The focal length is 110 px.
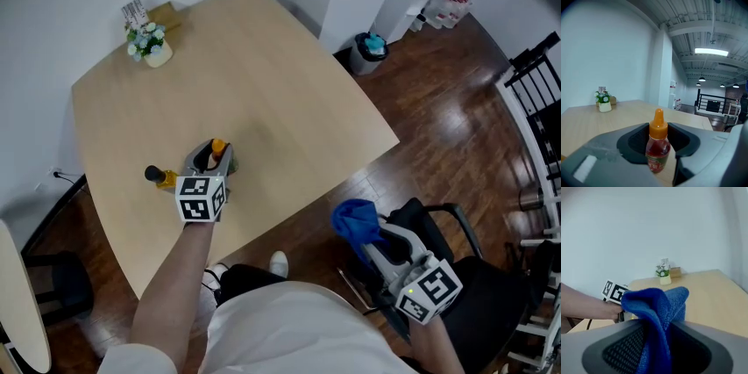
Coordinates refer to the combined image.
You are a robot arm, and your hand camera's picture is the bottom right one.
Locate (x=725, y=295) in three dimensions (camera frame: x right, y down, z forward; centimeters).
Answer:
(42.0, 9.9, 57.7)

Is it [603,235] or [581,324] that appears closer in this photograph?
[581,324]

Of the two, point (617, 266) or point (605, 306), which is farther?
point (617, 266)

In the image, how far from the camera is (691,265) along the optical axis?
1.12 m

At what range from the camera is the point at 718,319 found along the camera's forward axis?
1.392 ft

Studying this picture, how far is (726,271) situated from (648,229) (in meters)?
0.98

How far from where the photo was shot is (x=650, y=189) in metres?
0.93

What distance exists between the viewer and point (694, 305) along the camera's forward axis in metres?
0.58

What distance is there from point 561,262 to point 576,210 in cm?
95.8

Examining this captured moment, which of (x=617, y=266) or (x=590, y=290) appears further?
(x=590, y=290)

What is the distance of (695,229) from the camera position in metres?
0.99

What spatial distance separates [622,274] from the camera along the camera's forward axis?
135.6 centimetres

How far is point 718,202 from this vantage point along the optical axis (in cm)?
82.8

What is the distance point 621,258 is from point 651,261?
384mm

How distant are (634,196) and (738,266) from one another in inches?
55.46

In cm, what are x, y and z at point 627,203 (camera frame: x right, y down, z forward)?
(-31.2, -87.1, 103.3)

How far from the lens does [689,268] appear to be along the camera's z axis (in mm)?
1139
